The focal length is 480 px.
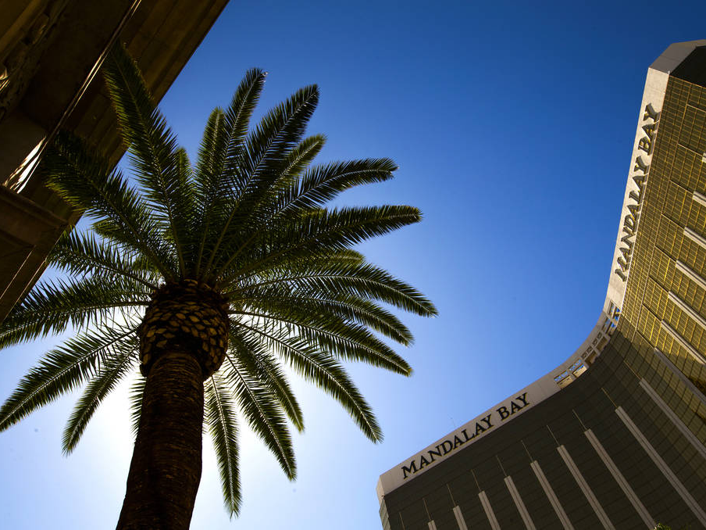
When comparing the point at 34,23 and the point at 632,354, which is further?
the point at 632,354

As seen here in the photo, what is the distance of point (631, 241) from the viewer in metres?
40.8

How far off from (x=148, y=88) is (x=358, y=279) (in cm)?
537

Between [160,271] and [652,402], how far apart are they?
146 ft

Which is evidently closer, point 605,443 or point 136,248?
point 136,248

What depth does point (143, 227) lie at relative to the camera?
28.7 ft

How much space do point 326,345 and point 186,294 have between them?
11.8 feet

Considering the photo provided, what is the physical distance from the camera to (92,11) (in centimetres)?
532

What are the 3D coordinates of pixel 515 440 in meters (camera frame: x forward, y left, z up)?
(44.32, -15.22, -16.46)

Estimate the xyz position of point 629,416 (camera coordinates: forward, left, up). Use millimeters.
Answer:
(41111, -24257, -13278)

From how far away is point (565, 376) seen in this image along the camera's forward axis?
47.9m

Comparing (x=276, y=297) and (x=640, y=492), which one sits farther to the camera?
(x=640, y=492)

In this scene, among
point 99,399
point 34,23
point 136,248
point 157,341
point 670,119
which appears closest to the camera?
point 34,23

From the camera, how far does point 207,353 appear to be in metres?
7.43

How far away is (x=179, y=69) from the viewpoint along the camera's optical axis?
8278 mm

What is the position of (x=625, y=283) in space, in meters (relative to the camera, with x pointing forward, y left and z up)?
(42.19, -24.61, -1.66)

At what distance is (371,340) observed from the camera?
35.7ft

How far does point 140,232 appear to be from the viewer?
867cm

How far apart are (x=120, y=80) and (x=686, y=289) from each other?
42581mm

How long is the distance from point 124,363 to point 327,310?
426 cm

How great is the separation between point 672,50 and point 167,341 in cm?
4169

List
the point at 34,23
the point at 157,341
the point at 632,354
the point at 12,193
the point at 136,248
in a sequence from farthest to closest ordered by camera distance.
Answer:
the point at 632,354 > the point at 136,248 > the point at 157,341 > the point at 12,193 > the point at 34,23

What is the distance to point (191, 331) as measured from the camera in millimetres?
7273
